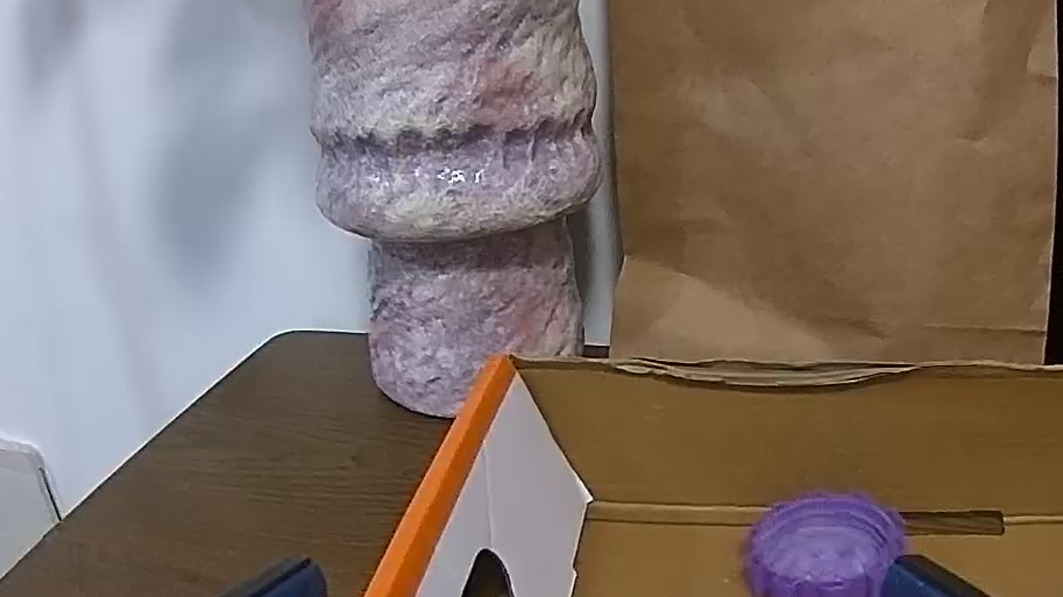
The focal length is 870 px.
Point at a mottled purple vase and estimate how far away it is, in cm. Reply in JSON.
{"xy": [451, 75], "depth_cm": 32.9}
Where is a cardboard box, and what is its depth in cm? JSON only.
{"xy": [561, 558], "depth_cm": 29.0}
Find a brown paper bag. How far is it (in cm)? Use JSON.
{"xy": [833, 16], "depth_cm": 34.6}
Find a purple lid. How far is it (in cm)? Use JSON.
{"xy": [820, 552], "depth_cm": 27.8}
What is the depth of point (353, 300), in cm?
53.3
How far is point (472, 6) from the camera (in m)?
0.322
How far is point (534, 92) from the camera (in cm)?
34.8
